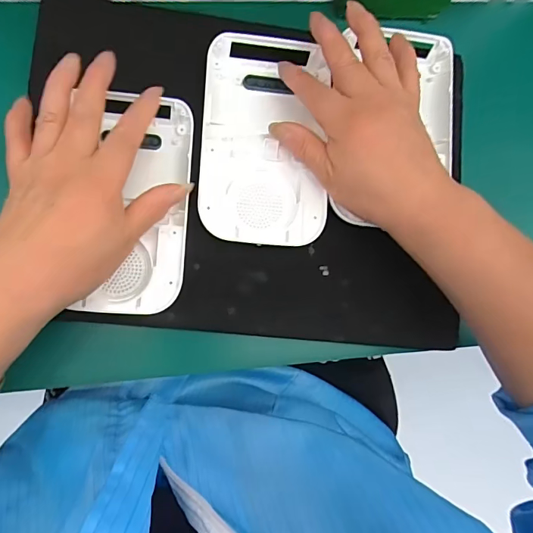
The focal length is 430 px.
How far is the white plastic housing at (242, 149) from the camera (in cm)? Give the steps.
Opposite edges: (274, 38), (259, 244)
Real size: about 15.8 cm
Size in pixels = sqrt((274 - 259)^2 + (244 - 38)^2) = 207 px
Depth = focal length * real size / size in pixels = 430 * 15.8 / 207 = 32.8 cm
